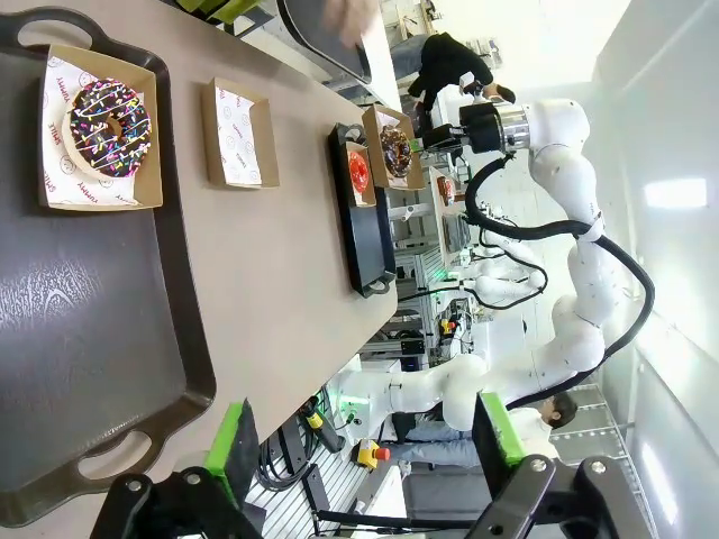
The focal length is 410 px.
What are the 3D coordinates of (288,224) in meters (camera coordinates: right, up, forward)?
(-0.115, 0.083, 0.650)

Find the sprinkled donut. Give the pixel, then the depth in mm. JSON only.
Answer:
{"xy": [110, 126], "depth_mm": 287}

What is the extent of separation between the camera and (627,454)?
141.59 inches

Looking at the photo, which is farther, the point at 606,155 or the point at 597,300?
the point at 606,155

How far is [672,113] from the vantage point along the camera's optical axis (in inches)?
91.70

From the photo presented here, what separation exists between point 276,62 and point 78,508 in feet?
2.357

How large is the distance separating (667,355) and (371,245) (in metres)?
3.354

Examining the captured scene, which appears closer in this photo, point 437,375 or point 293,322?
point 293,322

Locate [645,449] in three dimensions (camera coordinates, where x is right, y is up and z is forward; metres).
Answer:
(2.936, -1.794, 3.156)

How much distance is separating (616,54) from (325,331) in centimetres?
421.8

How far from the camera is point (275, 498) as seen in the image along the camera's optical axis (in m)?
0.748

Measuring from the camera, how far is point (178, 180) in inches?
15.25

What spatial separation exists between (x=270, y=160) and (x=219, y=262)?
0.605 feet

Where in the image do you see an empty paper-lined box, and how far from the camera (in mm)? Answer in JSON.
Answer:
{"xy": [235, 148], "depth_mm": 529}

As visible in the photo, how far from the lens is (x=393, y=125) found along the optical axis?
655 millimetres

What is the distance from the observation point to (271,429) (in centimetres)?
53.8

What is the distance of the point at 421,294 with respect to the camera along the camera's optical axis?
252.0 cm

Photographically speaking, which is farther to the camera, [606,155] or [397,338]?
[606,155]

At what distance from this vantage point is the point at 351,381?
110.5cm
